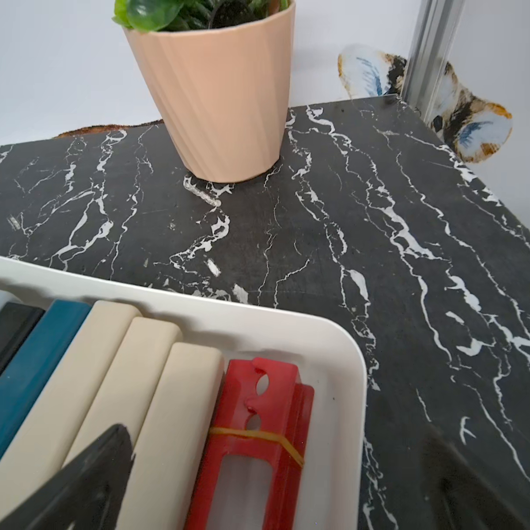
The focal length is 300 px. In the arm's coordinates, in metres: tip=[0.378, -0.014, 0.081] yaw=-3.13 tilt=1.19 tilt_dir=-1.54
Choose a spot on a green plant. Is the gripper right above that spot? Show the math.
Green plant: pixel (193, 19)
Spot straight below the gripper: (285, 467)
Offset right in the picture ≈ -0.058 m
Offset up in the picture ≈ 0.235 m
Picture right, in the arm's axes = (cos(yaw), sin(yaw)) = (cos(-3.13), sin(-3.13)) = (-1.000, -0.012)
Picture up, in the arm's axes = (-sin(yaw), cos(yaw)) = (0.012, -1.000)
Move = offset right * picture right + offset up * picture up = -0.058 * (-1.000, -0.012) + 0.235 * (0.012, -1.000) = (0.061, -0.234) m
Target = tip + move = (0.378, -0.014) + (0.061, -0.234) = (0.439, -0.248) m
Distance to move = sqrt(0.061^2 + (-0.234)^2) = 0.242 m
Lined up (within 0.02 m)? 0.242 >= 0.02, so no
